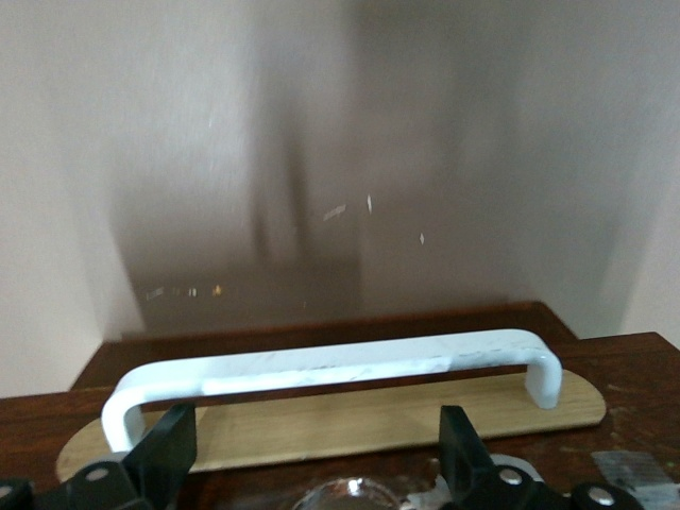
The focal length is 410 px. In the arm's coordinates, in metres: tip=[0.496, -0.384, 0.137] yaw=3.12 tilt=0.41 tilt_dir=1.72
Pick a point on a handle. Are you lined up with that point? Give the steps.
Handle: pixel (230, 374)
Where the gripper would land: (312, 250)
Gap right in the image ≈ -0.030 m
Gap up in the image ≈ 0.029 m, ignoring height (the point only appears below the landing spot because of the viewpoint)
Image right, in the arm's axes = (cos(yaw), sin(yaw)) = (cos(3.12), sin(3.12)) = (-1.000, 0.022)
Image up, in the arm's axes = (-sin(yaw), cos(yaw)) = (-0.022, -1.000)
Move = gap right × image right + gap up × image up = -0.030 × (-1.000, 0.022) + 0.029 × (-0.022, -1.000) = (0.029, -0.030) m
New position = tip + move = (0.496, -0.384) + (0.029, -0.030) = (0.525, -0.414) m
Length of the move = √(0.029² + (-0.030)²) = 0.042 m
Lined up (within 0.02 m)? 0.042 ≥ 0.02, so no
